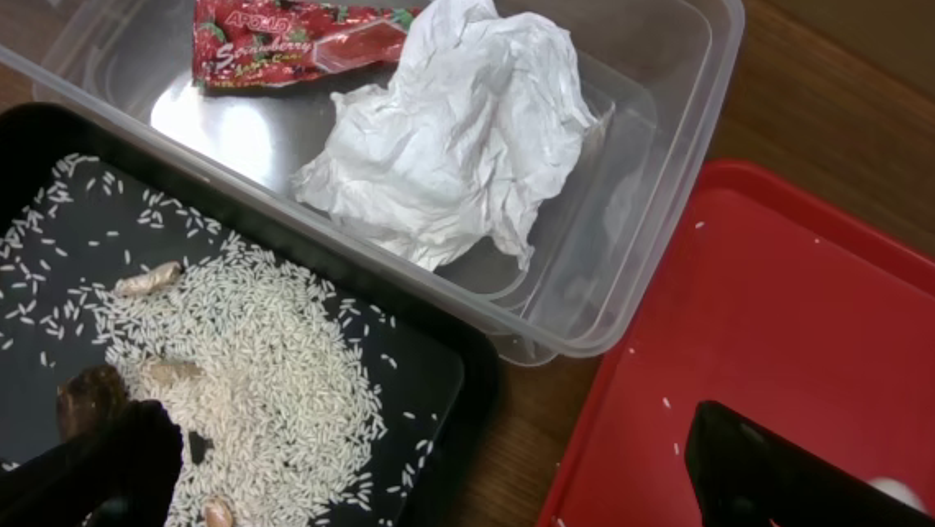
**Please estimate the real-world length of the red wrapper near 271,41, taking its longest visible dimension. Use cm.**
11.4 centimetres

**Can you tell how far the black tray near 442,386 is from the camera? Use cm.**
28.6 centimetres

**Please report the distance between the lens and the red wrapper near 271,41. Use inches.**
11.9 inches

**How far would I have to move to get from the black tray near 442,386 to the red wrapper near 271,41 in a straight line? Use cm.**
21.5 centimetres

